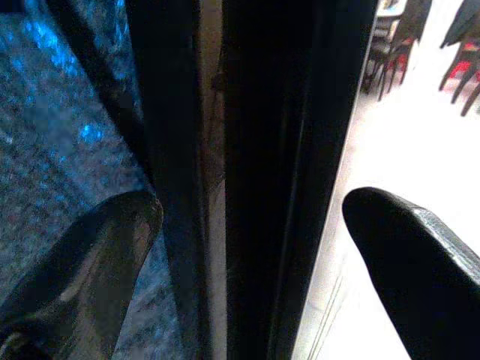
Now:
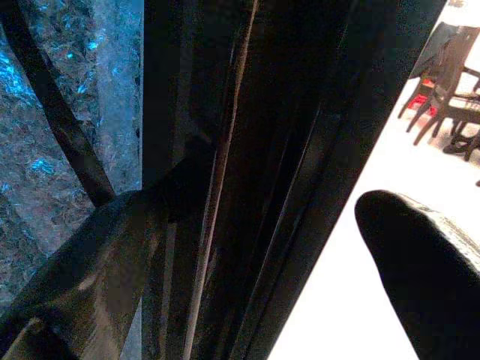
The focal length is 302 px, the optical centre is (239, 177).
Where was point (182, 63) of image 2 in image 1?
moved
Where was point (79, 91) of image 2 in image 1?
moved
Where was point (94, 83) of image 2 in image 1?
moved
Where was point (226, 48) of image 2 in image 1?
moved
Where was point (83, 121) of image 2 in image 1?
moved
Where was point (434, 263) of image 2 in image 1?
on the gripper
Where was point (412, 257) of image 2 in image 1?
on the gripper
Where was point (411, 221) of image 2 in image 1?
on the gripper
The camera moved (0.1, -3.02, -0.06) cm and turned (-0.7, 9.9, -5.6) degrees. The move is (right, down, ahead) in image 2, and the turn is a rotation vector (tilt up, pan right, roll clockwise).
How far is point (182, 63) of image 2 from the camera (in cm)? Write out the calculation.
In image 1: it moved, so can't triangulate
Depth by eye ~ 8.1 cm
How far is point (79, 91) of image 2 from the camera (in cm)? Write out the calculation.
In image 1: it moved, so can't triangulate
Depth by eye ~ 9.3 cm
